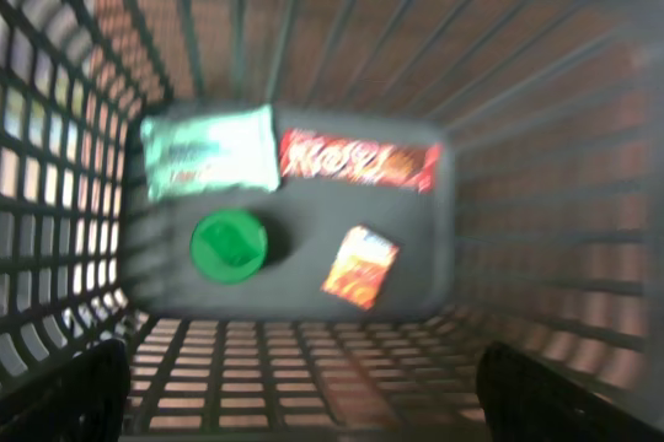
Input: Suppose the image is rotated 180 degrees. Which of the small orange-red packet located at <362, 265> or the long glossy red wrapper would end up nearer the bottom edge?
Output: The long glossy red wrapper.
Input: Turning the camera which way, right or left, would fail to move the round green lid toward the centre of the frame?
Output: Right.
Input: Which half of the picture (left or right) would you mask so that the round green lid disappears?
Output: Left.
Input: Viewing this photo the right way up, on which side of the green-and-white packet located at <207, 150> does the long glossy red wrapper appear: left or right?
Output: Right.
Input: Is the green-and-white packet located at <207, 150> less or more of a hazard to an arm working on the left side of the view than to one on the right?
Output: More.
